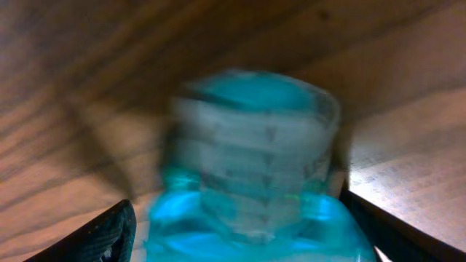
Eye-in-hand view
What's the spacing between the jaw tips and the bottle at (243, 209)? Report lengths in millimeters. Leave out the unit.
16

